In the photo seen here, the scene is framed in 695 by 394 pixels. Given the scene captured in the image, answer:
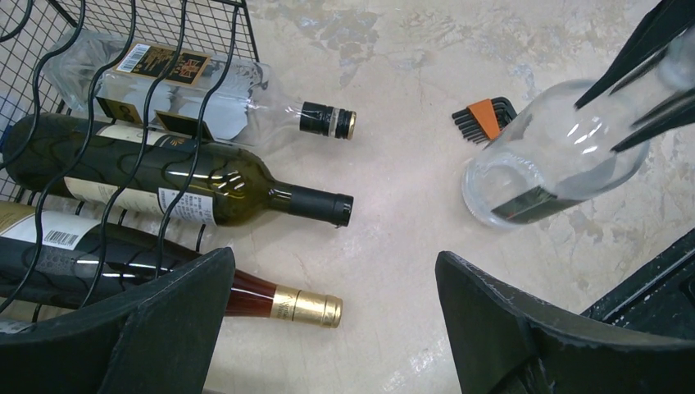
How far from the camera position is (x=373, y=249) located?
1.257 feet

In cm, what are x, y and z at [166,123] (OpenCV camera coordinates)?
(-17.5, -7.1, 33.3)

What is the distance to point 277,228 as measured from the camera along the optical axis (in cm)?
37.4

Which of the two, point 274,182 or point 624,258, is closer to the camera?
point 274,182

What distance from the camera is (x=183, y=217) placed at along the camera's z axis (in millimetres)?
307

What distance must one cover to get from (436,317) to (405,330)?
3.7 cm

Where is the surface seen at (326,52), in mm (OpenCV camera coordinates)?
(-31, -179, 431)

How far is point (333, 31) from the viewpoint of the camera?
1.442ft

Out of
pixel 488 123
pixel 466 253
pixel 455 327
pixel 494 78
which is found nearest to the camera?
pixel 455 327

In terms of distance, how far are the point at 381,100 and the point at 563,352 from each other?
1.289 feet

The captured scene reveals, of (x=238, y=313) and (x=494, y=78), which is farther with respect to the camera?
(x=494, y=78)

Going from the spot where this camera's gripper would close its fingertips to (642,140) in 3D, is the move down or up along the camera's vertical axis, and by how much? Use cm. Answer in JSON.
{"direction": "up", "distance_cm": 6.0}

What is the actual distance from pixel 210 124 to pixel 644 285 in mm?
517

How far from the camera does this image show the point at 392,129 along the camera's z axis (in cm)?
41.9

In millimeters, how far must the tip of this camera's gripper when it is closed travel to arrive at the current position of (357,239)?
236

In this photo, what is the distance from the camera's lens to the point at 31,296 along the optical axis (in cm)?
27.4

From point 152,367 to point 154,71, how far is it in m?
0.30

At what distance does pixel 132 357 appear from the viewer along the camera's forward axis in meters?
0.08

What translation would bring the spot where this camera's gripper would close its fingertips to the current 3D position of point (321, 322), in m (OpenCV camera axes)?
(-0.020, 0.086, 0.167)

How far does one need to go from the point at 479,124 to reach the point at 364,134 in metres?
0.14

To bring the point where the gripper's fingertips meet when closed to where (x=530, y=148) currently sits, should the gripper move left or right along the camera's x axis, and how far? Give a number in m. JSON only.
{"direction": "right", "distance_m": 0.145}

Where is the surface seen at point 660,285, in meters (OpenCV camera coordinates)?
(0.369, 0.103, 0.418)

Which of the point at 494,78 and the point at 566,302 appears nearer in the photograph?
the point at 566,302

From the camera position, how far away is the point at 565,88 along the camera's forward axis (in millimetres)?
249

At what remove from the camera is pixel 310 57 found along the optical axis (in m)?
0.43

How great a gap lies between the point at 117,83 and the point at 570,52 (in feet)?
1.79

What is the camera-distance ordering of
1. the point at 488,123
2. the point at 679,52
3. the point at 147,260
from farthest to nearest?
the point at 488,123, the point at 147,260, the point at 679,52
